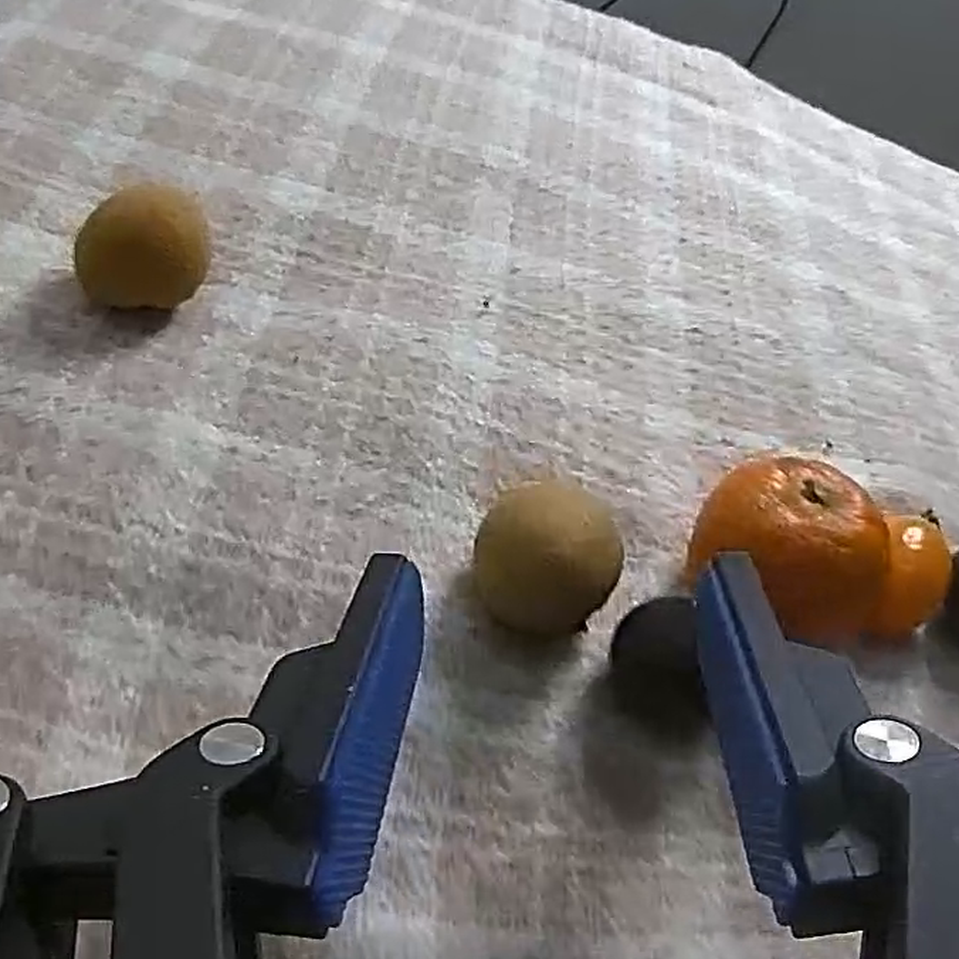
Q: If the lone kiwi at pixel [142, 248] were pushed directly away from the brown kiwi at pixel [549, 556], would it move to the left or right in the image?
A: left
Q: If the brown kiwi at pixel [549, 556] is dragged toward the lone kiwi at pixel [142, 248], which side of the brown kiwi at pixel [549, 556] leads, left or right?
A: left
